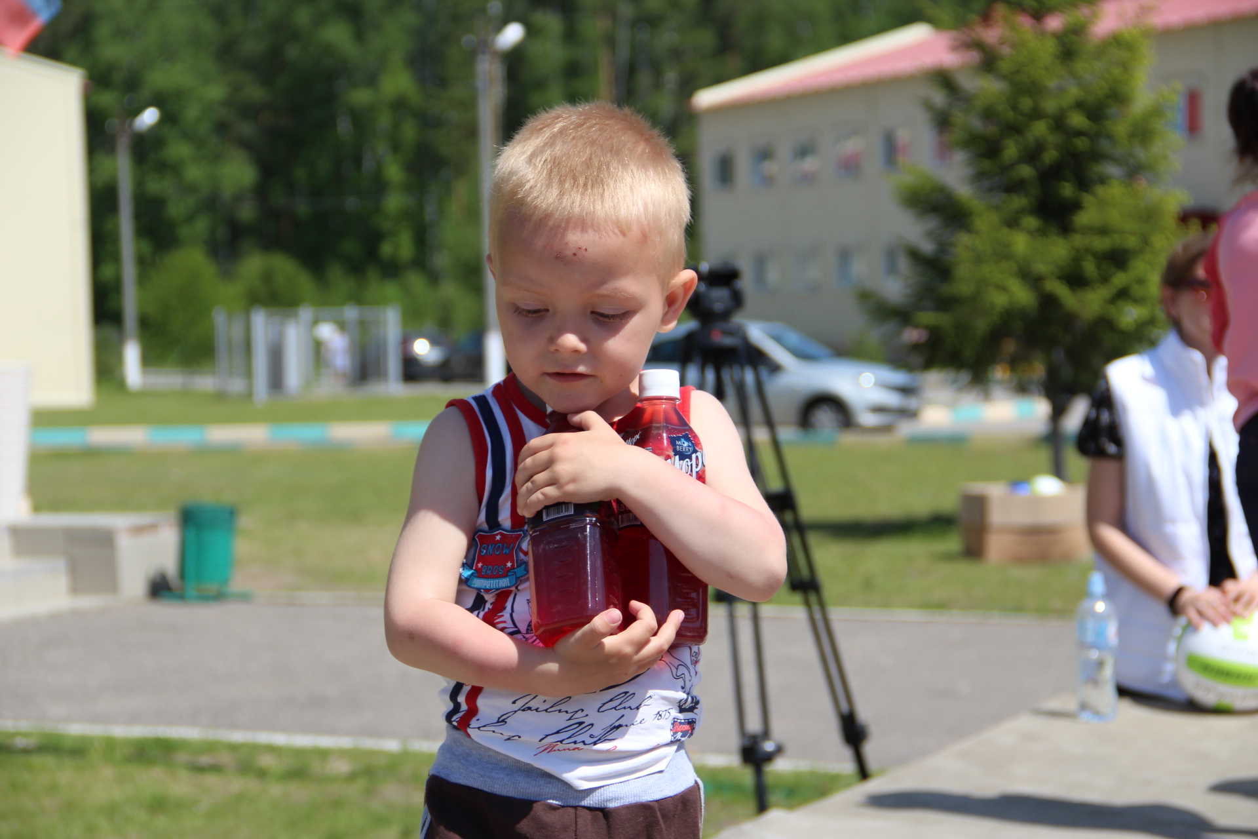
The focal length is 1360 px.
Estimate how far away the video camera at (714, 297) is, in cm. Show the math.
Opposite edges: (705, 262), (705, 324)
Actual size ≈ 19.7 cm
Size in pixels = 324 - 262 = 62 px
Depth = focal length * actual size / size in pixels = 1360 * 19.7 / 62 = 432.1 cm
